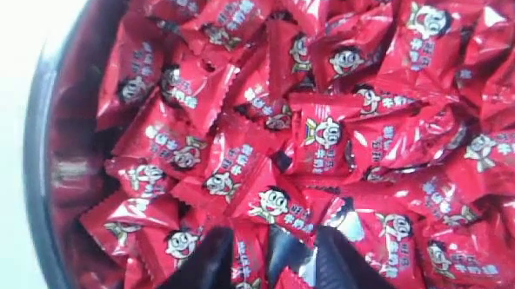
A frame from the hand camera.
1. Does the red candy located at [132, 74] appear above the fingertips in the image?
Yes.
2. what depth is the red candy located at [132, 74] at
Somewhere near 16.2 centimeters.
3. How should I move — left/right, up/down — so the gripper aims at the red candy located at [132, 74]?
Needs 5.3 centimeters left and 3.9 centimeters up to point at the red candy located at [132, 74].
